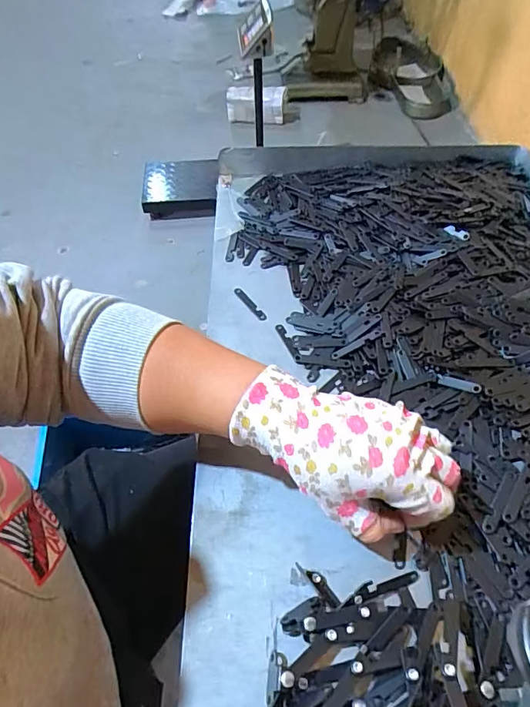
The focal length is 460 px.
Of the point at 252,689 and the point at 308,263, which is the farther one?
the point at 308,263

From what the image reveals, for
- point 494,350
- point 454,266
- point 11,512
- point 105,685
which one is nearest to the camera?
point 11,512

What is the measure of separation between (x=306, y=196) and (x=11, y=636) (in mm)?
518

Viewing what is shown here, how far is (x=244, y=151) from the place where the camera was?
0.593 meters

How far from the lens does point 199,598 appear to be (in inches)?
12.13

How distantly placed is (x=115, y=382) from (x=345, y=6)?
7.984 feet

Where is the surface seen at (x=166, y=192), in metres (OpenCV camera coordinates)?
(-0.386, -0.634, 1.798)

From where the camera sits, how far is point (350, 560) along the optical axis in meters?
0.324

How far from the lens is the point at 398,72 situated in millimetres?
2321

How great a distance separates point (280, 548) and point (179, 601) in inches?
10.60

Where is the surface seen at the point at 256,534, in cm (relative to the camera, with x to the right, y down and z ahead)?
(-0.6, 13.1, 33.3)

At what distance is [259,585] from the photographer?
0.313m

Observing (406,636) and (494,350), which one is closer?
(406,636)

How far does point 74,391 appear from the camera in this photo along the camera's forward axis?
329 mm

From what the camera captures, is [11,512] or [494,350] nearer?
[11,512]

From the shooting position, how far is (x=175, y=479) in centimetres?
53.9

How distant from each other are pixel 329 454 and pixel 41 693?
198mm

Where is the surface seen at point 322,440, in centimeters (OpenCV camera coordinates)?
(3.6, 5.5, 28.7)

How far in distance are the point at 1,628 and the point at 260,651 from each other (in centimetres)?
15.1

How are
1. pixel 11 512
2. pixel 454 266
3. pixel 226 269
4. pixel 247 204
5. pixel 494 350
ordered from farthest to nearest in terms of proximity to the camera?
1. pixel 247 204
2. pixel 226 269
3. pixel 454 266
4. pixel 494 350
5. pixel 11 512

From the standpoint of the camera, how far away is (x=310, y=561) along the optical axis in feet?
1.059

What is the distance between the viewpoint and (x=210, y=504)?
1.136 feet

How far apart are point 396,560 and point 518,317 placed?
0.246 m
